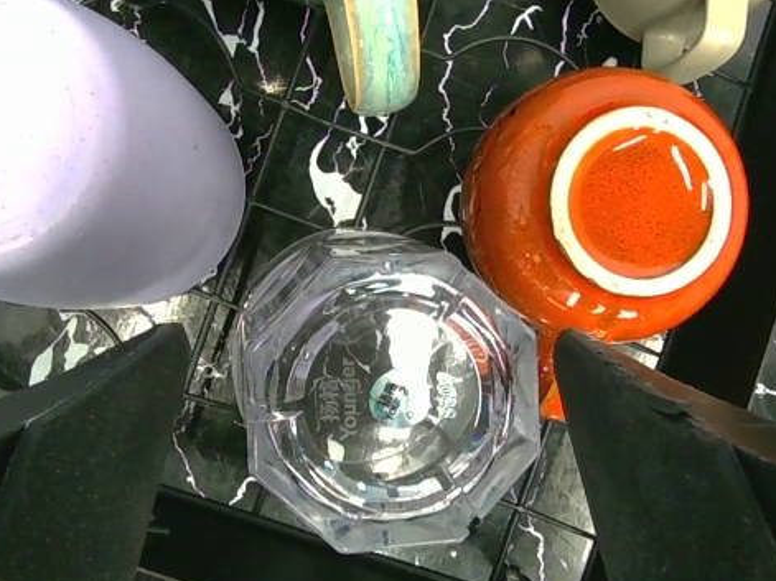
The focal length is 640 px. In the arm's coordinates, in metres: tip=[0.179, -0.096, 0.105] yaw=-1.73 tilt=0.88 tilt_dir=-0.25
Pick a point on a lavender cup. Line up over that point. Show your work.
Lavender cup: pixel (20, 139)
Where the gripper would land: (368, 349)
Error right in the picture ~ -0.063 m
Error up in the picture ~ 0.040 m
Picture right, in the arm's axes = (cos(yaw), sin(yaw)) = (cos(-1.73), sin(-1.73)) = (-0.159, -0.987)
Picture up, in the arm's axes = (-sin(yaw), cos(yaw)) = (0.987, -0.159)
Move = error right * picture right + error up * picture up = -0.063 * (-0.159, -0.987) + 0.040 * (0.987, -0.159) = (0.049, 0.056) m
Target = tip + move = (0.179, -0.096) + (0.049, 0.056) = (0.228, -0.040) m
Distance to move = sqrt(0.049**2 + 0.056**2) = 0.074 m
Lined up before moving (within 0.02 m)? 0.074 >= 0.02, so no
